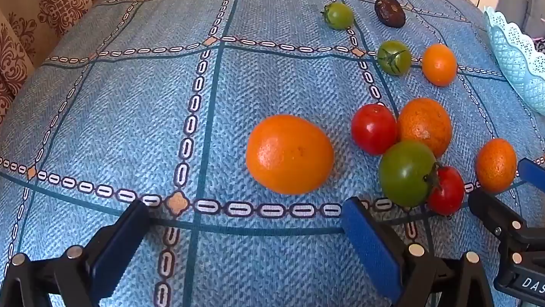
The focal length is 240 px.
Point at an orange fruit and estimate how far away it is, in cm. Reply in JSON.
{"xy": [288, 153], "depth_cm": 9.8}
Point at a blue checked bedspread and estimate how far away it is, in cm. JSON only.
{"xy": [146, 103], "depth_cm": 15.3}
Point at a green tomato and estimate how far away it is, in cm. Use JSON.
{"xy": [407, 167], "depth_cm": 9.0}
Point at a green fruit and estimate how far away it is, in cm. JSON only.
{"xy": [394, 54], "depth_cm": 14.7}
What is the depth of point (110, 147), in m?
0.134
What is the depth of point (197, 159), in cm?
12.7
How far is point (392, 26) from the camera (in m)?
0.205
